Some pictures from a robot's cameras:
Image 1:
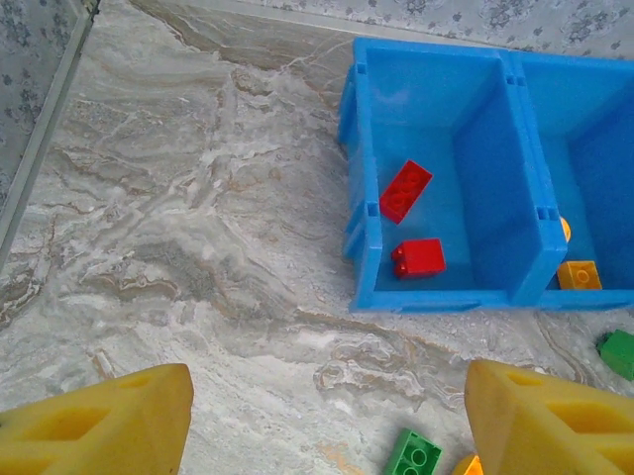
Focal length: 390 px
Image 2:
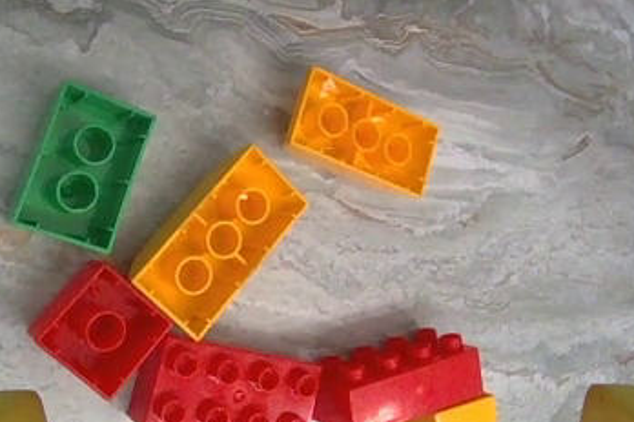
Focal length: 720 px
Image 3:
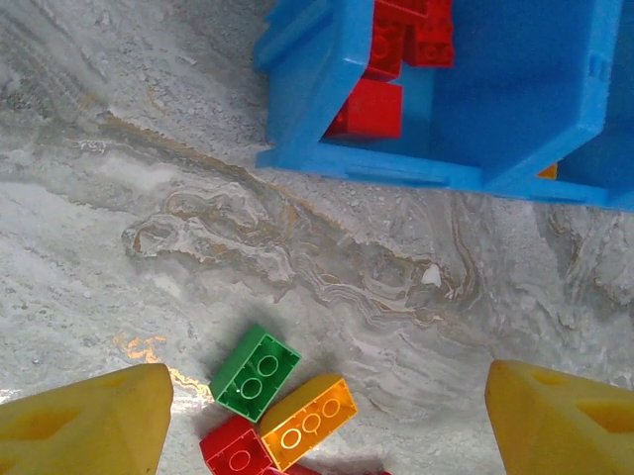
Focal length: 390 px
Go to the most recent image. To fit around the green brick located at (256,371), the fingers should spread 3.7 centimetres.
